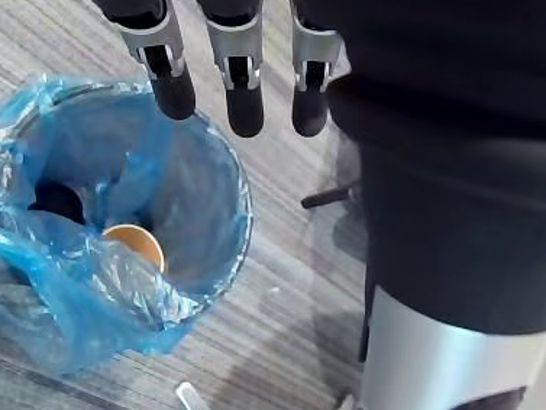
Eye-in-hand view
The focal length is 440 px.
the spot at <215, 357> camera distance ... 70.3 cm
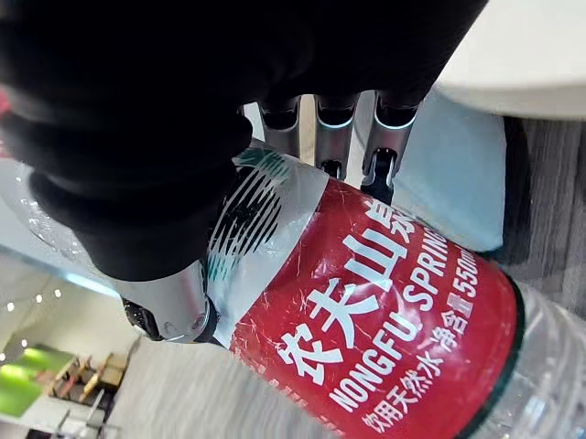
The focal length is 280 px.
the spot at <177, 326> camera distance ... 7.3 cm
